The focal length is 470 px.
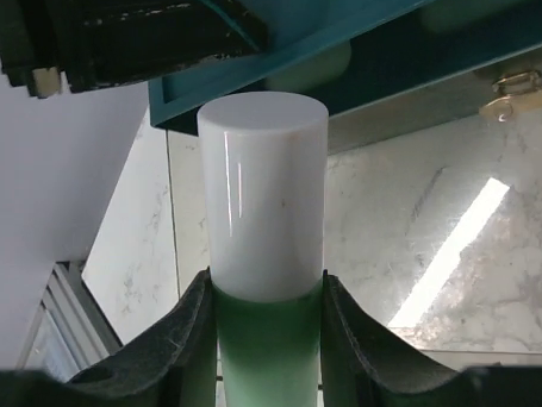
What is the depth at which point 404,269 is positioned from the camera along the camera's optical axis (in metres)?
0.329

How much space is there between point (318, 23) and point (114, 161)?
1.561 feet

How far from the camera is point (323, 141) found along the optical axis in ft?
0.361

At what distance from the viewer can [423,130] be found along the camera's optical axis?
326mm

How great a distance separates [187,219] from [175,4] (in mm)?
325

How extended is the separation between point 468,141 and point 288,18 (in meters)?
0.162

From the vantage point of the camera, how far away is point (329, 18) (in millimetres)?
193

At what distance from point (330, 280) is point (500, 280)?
19.8 cm

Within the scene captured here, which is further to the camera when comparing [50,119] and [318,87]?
[50,119]

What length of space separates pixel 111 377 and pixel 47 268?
680 millimetres

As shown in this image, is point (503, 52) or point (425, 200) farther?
point (425, 200)

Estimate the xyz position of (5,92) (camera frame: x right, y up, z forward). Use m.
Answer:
(-0.285, 0.119, 0.504)

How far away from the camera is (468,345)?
296 millimetres

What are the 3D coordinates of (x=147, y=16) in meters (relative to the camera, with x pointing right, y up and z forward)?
(-0.047, 0.072, 0.180)

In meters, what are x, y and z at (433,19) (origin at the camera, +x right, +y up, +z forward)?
(0.083, 0.094, 0.238)

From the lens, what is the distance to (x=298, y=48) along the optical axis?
0.200m

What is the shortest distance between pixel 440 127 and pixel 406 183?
4.4cm

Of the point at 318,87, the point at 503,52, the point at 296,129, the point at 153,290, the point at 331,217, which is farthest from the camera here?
the point at 153,290

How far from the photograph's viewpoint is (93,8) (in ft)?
0.561

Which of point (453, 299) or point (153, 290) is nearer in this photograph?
point (453, 299)

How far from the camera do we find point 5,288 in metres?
0.648

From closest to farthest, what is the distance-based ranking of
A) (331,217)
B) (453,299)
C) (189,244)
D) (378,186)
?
(453,299)
(378,186)
(331,217)
(189,244)

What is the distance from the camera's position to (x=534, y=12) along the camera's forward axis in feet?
0.680
